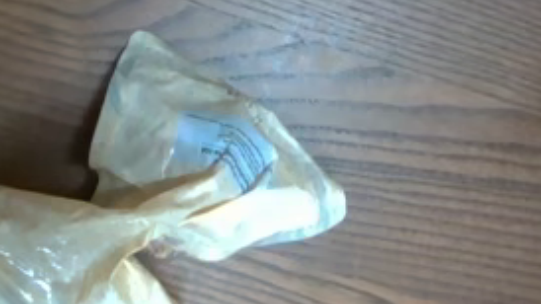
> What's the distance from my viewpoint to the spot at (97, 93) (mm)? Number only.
336
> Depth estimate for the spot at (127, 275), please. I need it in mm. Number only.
293
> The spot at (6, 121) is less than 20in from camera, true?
yes
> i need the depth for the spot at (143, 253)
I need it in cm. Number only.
35
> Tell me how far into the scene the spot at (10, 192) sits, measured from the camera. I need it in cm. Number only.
29
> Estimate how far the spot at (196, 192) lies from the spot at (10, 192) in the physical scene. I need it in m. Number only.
0.09
